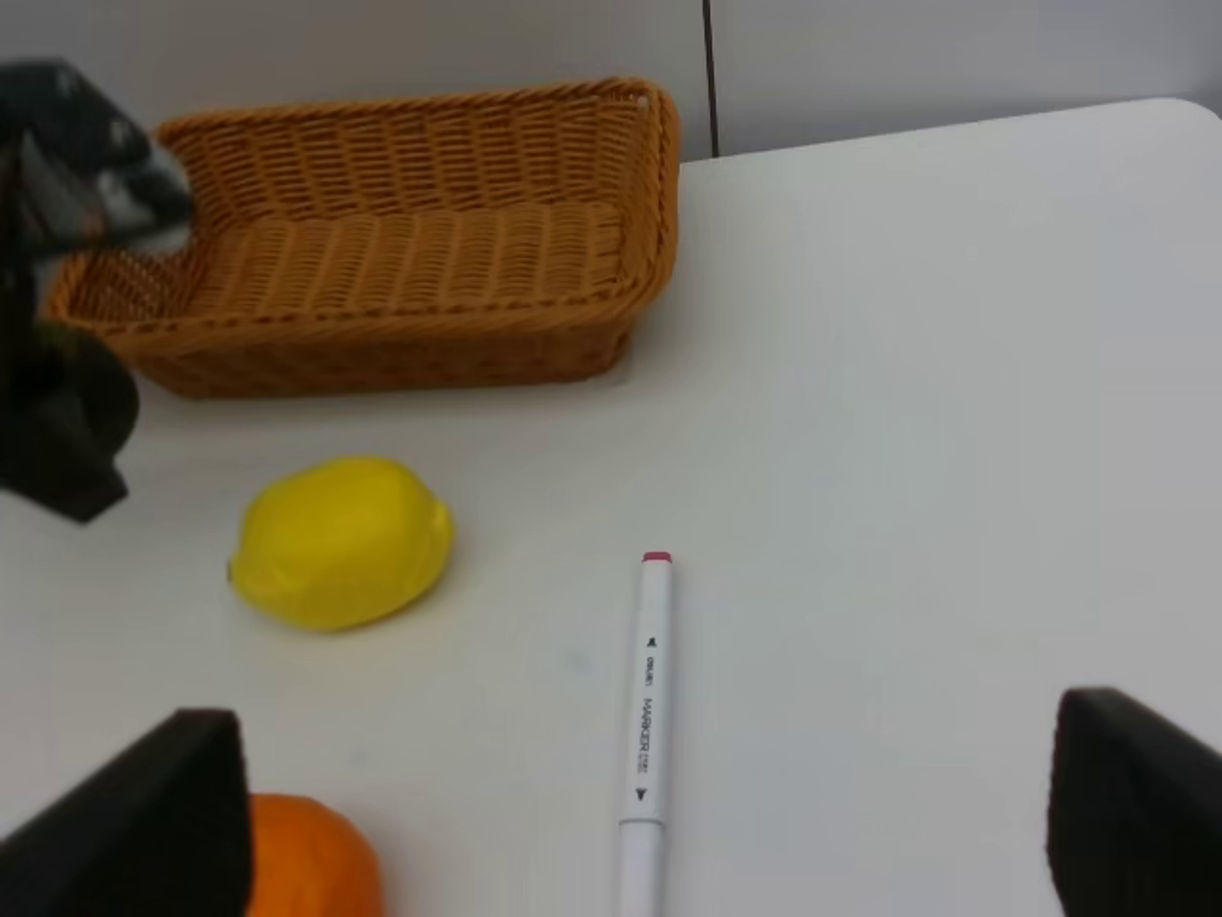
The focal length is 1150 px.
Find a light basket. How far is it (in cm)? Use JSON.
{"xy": [384, 335], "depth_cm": 50.5}
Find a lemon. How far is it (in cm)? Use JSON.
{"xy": [346, 541], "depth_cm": 43.5}
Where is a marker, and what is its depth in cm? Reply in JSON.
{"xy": [648, 717], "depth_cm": 41.5}
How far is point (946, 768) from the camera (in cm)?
40.0
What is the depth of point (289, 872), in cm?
35.0
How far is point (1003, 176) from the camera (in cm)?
62.7
